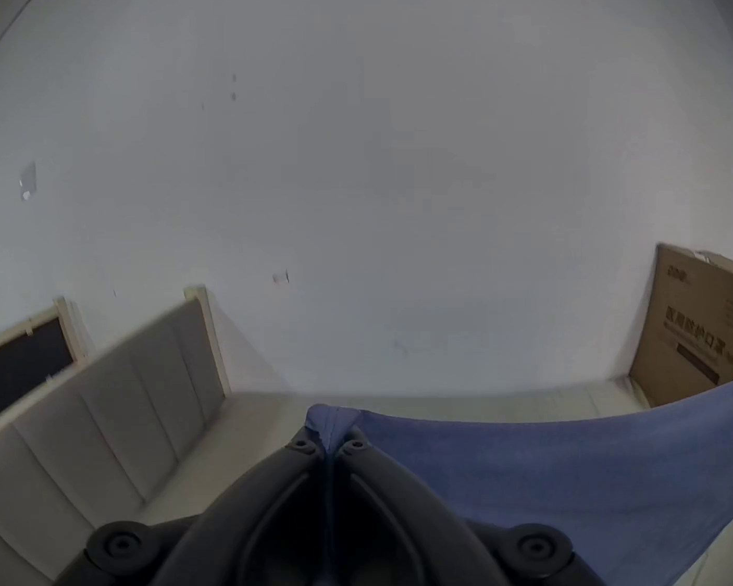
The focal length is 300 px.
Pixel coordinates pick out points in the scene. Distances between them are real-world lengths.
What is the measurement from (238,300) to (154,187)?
1.549 feet

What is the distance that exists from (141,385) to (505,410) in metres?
0.959

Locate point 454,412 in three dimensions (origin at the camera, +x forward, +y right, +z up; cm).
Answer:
(78.8, 25.9, -34.0)

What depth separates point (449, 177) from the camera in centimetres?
70.4

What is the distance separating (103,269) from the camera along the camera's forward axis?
841mm

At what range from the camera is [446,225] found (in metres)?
0.740

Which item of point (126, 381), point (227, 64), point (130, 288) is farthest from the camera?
point (130, 288)

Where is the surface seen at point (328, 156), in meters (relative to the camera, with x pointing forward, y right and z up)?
(0.707, -0.091, 0.352)

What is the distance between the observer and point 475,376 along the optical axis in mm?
854

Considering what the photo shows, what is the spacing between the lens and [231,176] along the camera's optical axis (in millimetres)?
731

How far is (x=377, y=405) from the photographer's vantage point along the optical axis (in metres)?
0.844

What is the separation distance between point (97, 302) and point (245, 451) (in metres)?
0.923

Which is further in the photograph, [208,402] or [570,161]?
[208,402]

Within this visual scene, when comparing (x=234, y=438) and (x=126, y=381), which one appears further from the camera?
(x=234, y=438)

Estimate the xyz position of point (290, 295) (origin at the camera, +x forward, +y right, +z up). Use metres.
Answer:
(0.821, -0.214, -0.006)

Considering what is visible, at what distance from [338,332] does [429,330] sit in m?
0.260

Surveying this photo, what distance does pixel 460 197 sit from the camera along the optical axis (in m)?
0.716

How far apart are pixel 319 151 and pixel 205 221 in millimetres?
394

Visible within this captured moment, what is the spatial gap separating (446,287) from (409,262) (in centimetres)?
12.1

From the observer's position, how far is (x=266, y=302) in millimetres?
833

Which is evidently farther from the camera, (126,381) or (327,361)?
(327,361)

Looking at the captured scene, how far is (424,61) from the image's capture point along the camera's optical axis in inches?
24.15

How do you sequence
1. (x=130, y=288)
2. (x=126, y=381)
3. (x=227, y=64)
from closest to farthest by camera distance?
1. (x=126, y=381)
2. (x=227, y=64)
3. (x=130, y=288)
